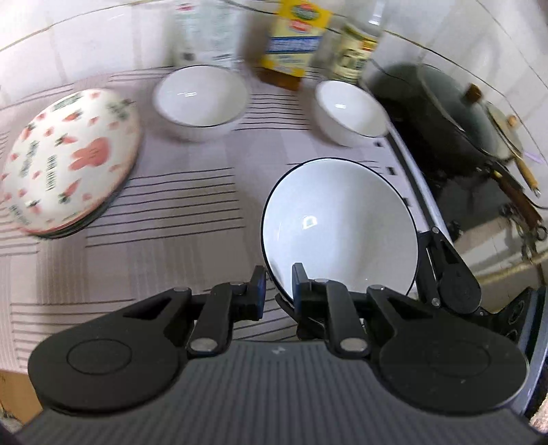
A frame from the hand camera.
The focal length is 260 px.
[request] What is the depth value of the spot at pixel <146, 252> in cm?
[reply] 23.6 centimeters
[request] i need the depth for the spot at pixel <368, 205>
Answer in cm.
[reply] 18.1 centimeters
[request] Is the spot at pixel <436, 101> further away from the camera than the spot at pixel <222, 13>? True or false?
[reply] True
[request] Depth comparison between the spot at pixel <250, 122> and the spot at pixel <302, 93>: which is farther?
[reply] The spot at pixel <302, 93>
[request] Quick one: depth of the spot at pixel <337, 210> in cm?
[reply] 18.3 centimeters
